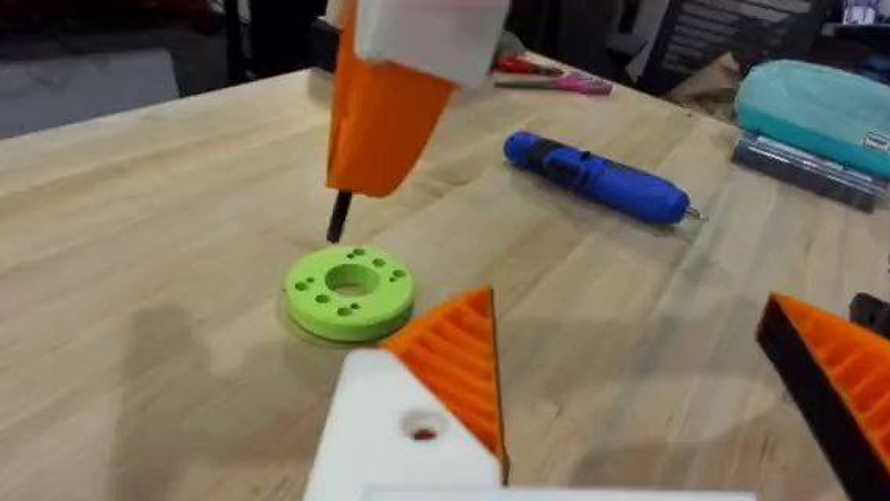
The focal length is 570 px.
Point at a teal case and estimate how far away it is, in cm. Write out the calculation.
Position in the image: (853, 120)
Edges: (820, 156), (849, 75)
Apparent size = sqrt((849 - 820)^2 + (156 - 75)^2) = 86 px
True size: about 11.2 cm
Depth = focal length * true size / apparent size = 570 * 11.2 / 86 = 74.2 cm
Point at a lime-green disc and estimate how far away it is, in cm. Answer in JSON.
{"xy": [350, 285], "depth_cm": 42.1}
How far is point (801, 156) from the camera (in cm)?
74.6
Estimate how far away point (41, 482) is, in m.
0.272
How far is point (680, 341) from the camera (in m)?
0.448
